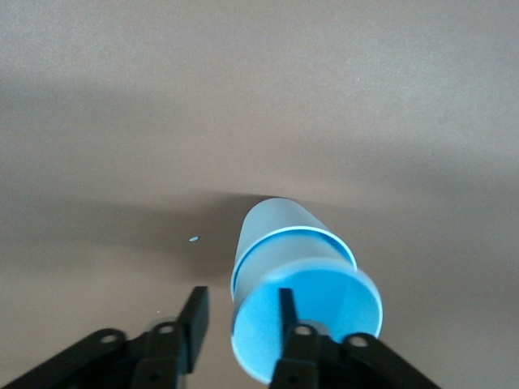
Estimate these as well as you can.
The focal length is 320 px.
- Need to know: does aligning with the brighter cup at (287, 249) require a leftward move of the jaws?
A. Yes
B. No
- B
- Tell me whether the brighter cup at (287, 249) is above or below the gripper axis in the wrist view, and how far.
A. down 37 mm
B. up 37 mm
- B
